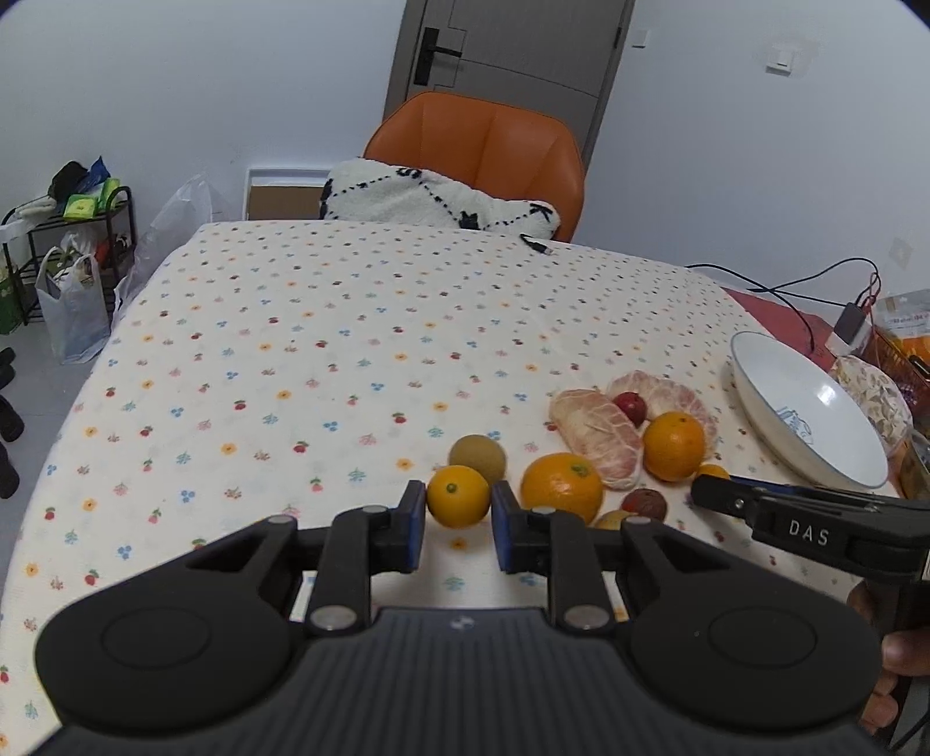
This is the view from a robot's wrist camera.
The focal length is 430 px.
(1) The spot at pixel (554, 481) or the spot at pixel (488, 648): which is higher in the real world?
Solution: spot at pixel (488, 648)
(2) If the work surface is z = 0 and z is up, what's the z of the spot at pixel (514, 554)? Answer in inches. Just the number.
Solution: 2.9
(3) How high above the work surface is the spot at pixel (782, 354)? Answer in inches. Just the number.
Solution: 1.3
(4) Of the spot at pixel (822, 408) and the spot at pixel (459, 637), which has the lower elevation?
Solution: spot at pixel (822, 408)
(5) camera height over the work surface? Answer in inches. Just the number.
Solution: 6.5
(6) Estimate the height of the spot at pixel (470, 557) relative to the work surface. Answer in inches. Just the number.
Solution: 0.0
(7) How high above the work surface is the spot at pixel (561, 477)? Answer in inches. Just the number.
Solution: 1.2
